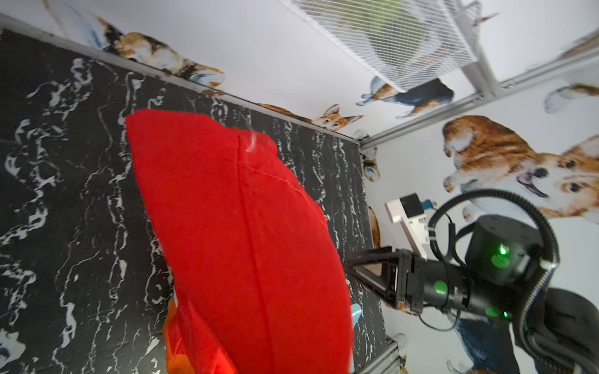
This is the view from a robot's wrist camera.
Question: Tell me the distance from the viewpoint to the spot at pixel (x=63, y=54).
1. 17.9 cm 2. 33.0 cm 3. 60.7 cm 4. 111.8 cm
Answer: 2. 33.0 cm

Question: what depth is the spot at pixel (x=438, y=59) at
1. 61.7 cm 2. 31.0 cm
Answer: 2. 31.0 cm

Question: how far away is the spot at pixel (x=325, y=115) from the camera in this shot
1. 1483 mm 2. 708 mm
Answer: 2. 708 mm

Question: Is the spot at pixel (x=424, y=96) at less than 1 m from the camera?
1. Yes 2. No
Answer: 1. Yes

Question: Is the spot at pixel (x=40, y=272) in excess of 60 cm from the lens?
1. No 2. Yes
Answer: 1. No

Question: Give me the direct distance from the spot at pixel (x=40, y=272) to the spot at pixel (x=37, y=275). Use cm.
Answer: 0.4 cm

